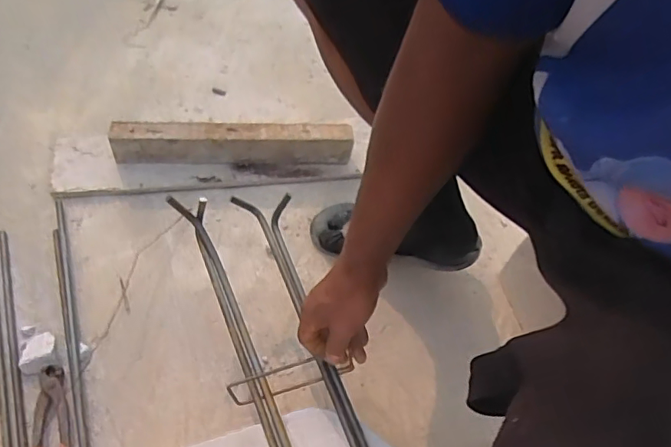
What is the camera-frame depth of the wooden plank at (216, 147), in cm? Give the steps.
Opposite edges: (108, 143), (353, 146)
Actual span parallel to the image plane ~ 40.6 cm
Span in the image = sqrt((353 - 108)**2 + (146 - 143)**2) = 245 px
Focal length ~ 520 px
Distance = focal length * actual span / span in the image = 520 * 40.6 / 245 = 86.2 cm
